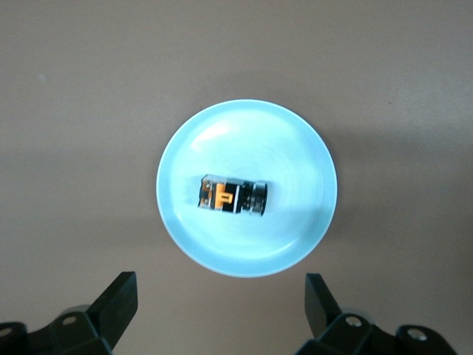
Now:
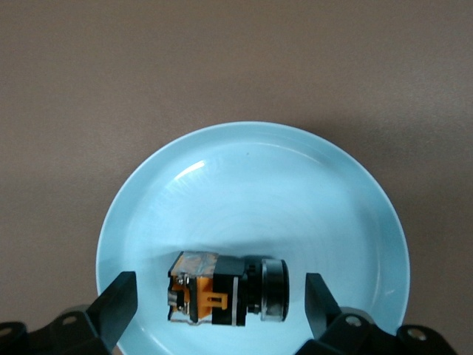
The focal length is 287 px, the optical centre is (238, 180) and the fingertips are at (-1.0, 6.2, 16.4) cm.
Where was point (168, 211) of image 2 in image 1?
[201, 149]
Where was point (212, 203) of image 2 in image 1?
[228, 147]
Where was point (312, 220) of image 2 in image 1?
[286, 163]
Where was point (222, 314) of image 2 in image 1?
[228, 206]
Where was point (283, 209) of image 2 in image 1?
[269, 154]
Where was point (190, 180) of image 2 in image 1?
[216, 132]
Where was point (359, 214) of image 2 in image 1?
[313, 161]
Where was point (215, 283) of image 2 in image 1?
[226, 188]
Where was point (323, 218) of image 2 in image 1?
[292, 162]
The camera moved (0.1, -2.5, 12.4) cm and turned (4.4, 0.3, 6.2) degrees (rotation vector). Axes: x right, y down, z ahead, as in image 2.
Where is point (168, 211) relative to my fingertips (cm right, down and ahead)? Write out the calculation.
Same point in image 1: (201, 149)
Lens distortion: small
With the camera's turn undone = (201, 149) rotated by (-4.4, -0.3, -6.2) degrees = (198, 175)
Shift in y = 175 − 211 = -36 px
Pixels from centre = 175 − 180 = -5 px
Depth = (focal length × move down − pixels from centre × move ahead) / shift = (287 × (-2.5) − (-5) × 12.4) / (-36) = (-717.5 − (-62)) / (-36) = -655.5 / (-36) = 18.2 cm
Right of the camera = (x − centre x) × depth / focal length = (168 − 238) × 18.2 / 287 = -4.4 cm
Down from the camera = (y − centre y) × depth / focal length = (211 − 180) × 18.2 / 287 = 2.0 cm
From the fingertips = (right, down, depth) − fingertips = (-4.4, 2.0, 18.2) − (-1.0, 6.2, 16.4) = (-3.4, -4.2, 1.8) cm
Between the fingers? no
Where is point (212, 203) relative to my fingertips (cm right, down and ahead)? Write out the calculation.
Same point in image 1: (228, 147)
Lens distortion: small
With the camera's turn undone = (228, 147) rotated by (-4.4, -0.3, -6.2) degrees = (224, 170)
Shift in y = 170 − 203 = -33 px
Pixels from centre = 170 − 180 = -10 px
Depth = (focal length × move down − pixels from centre × move ahead) / shift = (287 × (-2.5) − (-10) × 12.4) / (-33) = (-717.5 − (-124)) / (-33) = -593.5 / (-33) = 18.0 cm
Right of the camera = (x − centre x) × depth / focal length = (212 − 238) × 18.0 / 287 = -1.6 cm
Down from the camera = (y − centre y) × depth / focal length = (203 − 180) × 18.0 / 287 = 1.4 cm
From the fingertips = (right, down, depth) − fingertips = (-1.6, 1.4, 18.0) − (-1.0, 6.2, 16.4) = (-0.6, -4.8, 1.6) cm
Between the fingers? no
